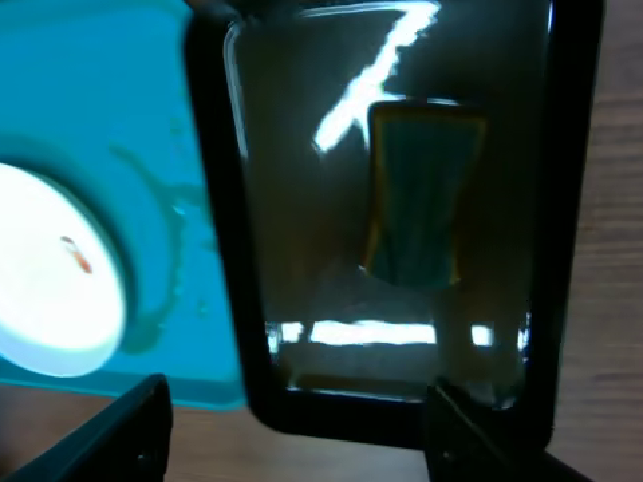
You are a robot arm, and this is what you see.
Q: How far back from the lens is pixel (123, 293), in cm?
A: I'd estimate 32.6 cm.
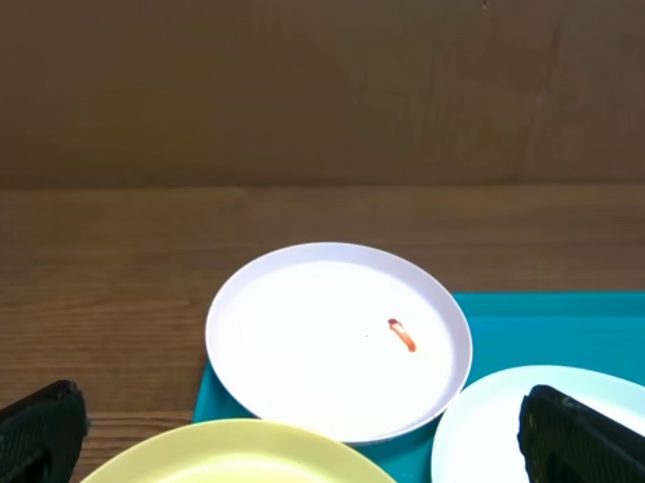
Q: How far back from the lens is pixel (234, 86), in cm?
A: I'd estimate 55.2 cm.
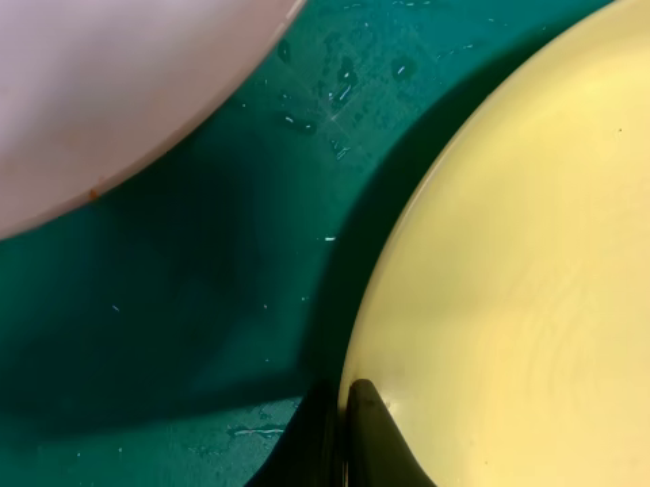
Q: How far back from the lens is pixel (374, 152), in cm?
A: I'd estimate 9.7 cm.
